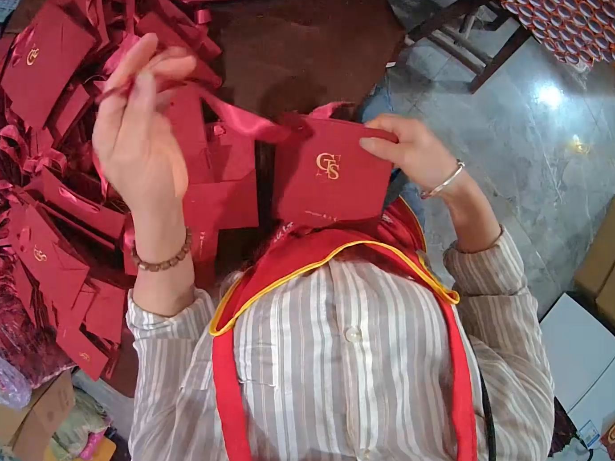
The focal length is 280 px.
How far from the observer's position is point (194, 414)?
16.0 cm

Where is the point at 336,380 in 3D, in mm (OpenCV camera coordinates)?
(19, 94, 153)

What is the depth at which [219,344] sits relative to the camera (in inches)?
7.37

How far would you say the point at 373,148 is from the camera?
0.268 meters

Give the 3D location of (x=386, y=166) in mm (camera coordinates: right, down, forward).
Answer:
(86, -70, 285)

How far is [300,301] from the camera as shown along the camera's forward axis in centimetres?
18.5

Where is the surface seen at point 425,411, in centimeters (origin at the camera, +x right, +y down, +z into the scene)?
(7.9, 11.8, 13.8)

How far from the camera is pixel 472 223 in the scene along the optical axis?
0.255 meters

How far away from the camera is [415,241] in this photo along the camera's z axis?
417 millimetres

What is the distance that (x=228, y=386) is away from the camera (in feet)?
0.523

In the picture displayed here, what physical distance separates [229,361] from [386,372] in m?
0.107

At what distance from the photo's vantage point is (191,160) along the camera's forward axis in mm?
319

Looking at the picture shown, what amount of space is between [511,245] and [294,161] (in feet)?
0.903

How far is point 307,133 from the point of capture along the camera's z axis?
0.973 ft
